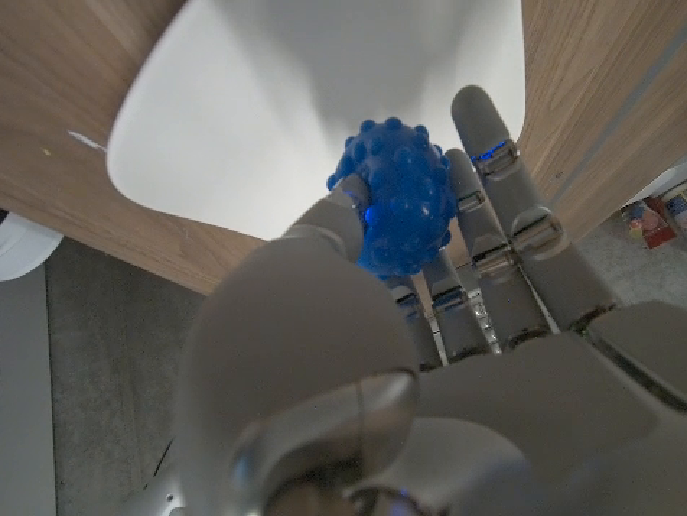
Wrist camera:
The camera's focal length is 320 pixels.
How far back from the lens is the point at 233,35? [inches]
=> Roughly 5.3 in.
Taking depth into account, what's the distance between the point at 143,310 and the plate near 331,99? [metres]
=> Roughly 1.210 m in a straight line.
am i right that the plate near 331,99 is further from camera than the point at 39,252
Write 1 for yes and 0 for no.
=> 0
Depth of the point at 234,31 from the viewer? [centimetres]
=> Somewhere near 13.4 cm.
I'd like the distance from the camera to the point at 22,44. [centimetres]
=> The camera is 13.7 cm from the point at 22,44.
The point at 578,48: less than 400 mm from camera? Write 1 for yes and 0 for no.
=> 1
